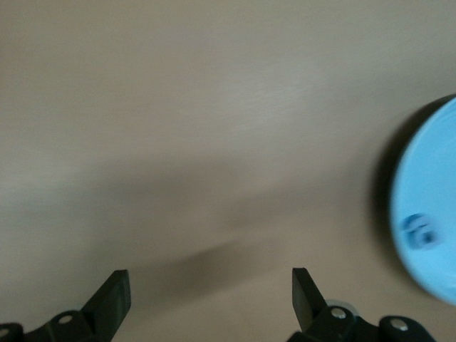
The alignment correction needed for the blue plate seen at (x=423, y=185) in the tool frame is 18.6 centimetres to the right and 3.8 centimetres up.
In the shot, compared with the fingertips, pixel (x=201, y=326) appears lower.
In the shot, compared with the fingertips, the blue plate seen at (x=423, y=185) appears higher.
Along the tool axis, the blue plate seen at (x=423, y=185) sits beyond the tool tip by 8.4 centimetres.
